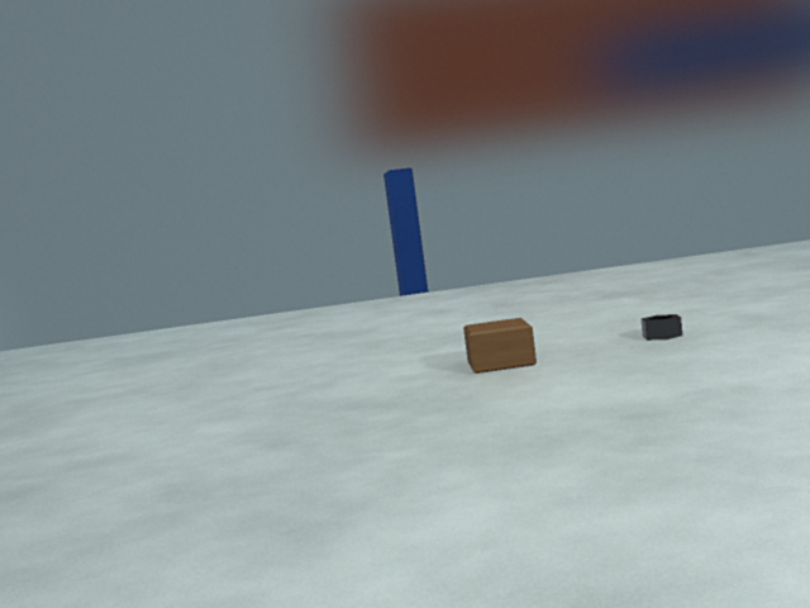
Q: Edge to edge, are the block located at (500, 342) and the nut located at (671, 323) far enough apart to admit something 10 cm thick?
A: No
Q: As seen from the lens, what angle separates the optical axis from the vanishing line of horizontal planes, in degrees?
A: About 6°
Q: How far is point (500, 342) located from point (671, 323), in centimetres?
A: About 9 cm
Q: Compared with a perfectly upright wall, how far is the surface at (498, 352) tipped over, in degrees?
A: About 0°
